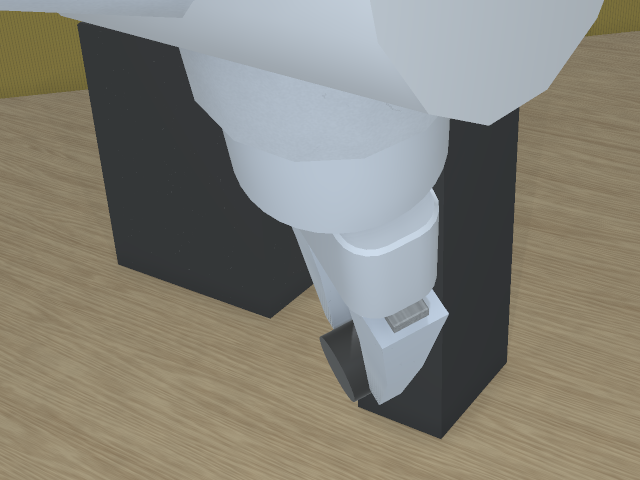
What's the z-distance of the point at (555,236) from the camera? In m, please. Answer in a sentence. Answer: It's 2.52 m away.
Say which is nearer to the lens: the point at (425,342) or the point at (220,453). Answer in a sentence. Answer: The point at (425,342) sits closer.
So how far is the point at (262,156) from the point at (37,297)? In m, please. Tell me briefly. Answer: Just about 2.21 m.
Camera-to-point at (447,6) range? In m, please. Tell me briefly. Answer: Roughly 0.19 m from the viewpoint.
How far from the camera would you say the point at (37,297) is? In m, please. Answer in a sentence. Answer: Its depth is about 2.40 m.
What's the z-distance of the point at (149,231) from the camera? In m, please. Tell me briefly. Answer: 2.38 m or so.
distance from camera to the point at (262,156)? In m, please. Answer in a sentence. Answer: It's about 0.29 m away.
